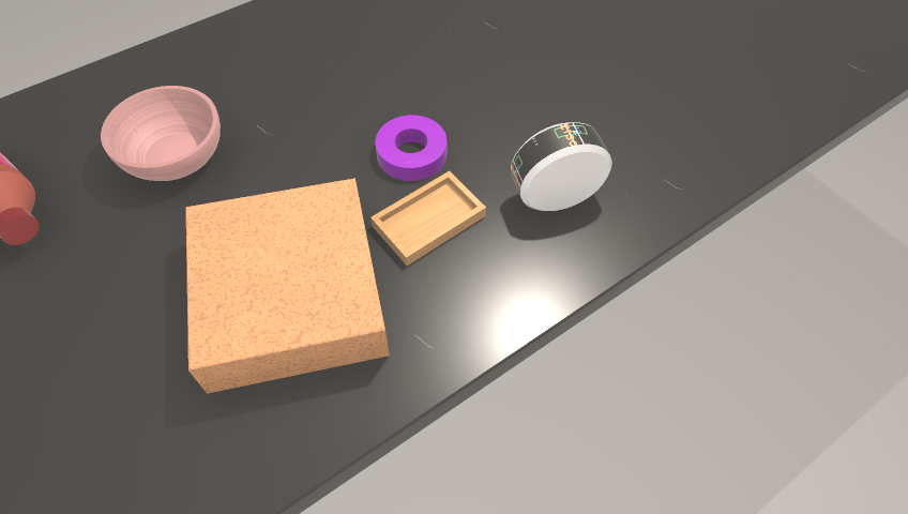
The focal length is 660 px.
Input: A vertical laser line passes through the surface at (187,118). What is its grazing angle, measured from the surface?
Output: 39 degrees
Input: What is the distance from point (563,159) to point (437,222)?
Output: 12.8 cm
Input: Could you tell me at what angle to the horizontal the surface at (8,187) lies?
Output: 53 degrees
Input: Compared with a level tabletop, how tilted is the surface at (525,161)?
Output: 60 degrees
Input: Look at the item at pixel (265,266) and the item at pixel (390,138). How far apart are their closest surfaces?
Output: 4.8 cm
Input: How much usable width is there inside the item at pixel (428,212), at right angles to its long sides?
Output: 4.4 cm
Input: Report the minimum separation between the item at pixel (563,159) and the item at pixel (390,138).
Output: 7.4 cm
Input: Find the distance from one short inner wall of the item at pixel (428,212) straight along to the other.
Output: 7.9 cm
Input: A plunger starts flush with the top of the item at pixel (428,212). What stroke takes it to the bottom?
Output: 0.8 cm
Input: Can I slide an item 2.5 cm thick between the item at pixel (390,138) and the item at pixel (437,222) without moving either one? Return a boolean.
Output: false
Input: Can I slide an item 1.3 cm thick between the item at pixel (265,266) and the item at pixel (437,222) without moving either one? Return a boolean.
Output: false
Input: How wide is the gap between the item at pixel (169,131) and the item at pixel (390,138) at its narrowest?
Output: 14.6 cm
